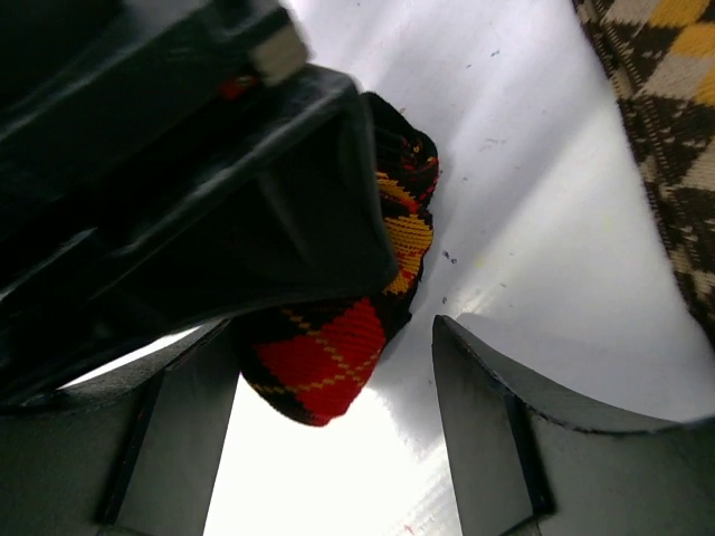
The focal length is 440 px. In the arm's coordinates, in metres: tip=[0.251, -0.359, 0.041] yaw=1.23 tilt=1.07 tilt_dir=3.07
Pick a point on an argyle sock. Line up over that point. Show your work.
Argyle sock: at (311, 360)
Going straight down, the gripper lands at: (338, 322)
Error right in the picture ≈ -0.001 m
Error up in the picture ≈ -0.012 m
Picture right, in the arm's axes = (cos(yaw), sin(yaw)) = (cos(1.23), sin(1.23)) = (0.334, 0.942)
Picture up, in the arm's axes = (-sin(yaw), cos(yaw)) = (-0.942, 0.334)
Move = error right × picture right + error up × picture up = -0.001 × (0.334, 0.942) + (-0.012) × (-0.942, 0.334) = (0.011, -0.005) m
New position = tip + move = (0.251, -0.359) + (0.011, -0.005) = (0.262, -0.364) m
Distance to move = √(0.011² + (-0.005)²) = 0.012 m
Lined up before moving (within 0.02 m)? 0.012 < 0.02, so yes
